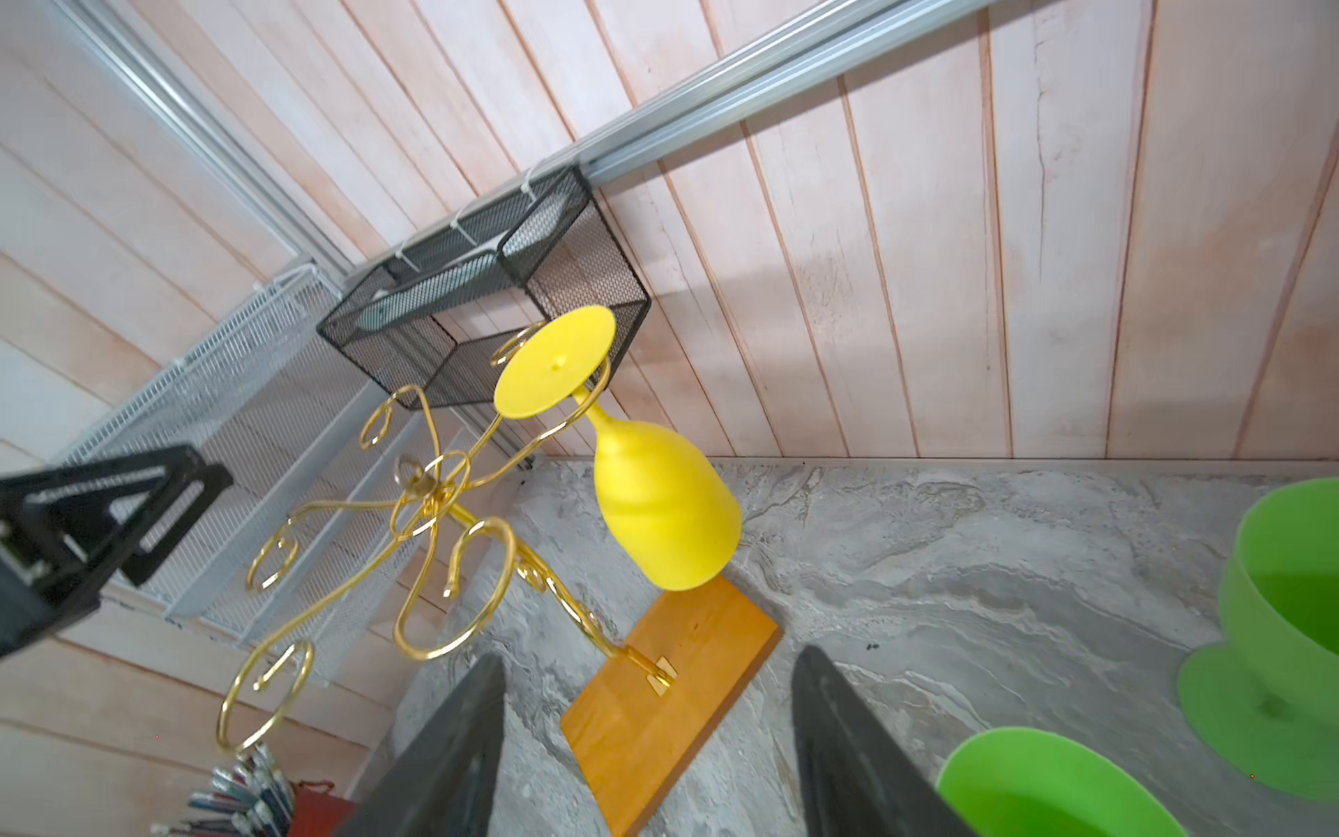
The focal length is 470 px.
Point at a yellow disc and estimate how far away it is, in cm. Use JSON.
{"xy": [565, 353], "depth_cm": 24.2}
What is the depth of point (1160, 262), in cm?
30.1
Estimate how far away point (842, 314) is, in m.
0.42
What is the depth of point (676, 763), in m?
0.40
